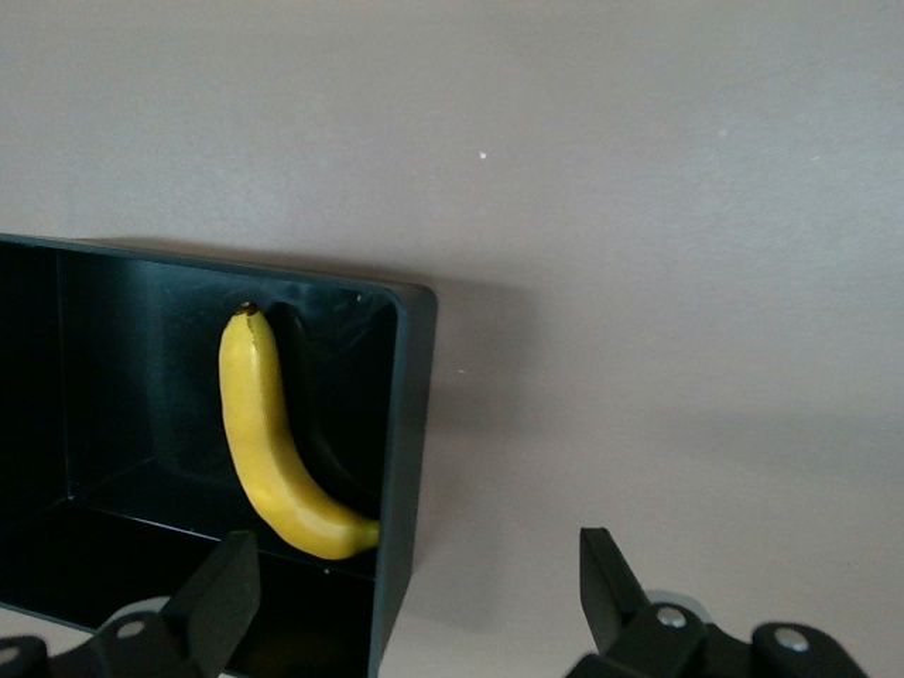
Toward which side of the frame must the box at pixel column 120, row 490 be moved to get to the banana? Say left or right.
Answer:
Right
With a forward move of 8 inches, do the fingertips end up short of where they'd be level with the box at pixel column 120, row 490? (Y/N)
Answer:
Y
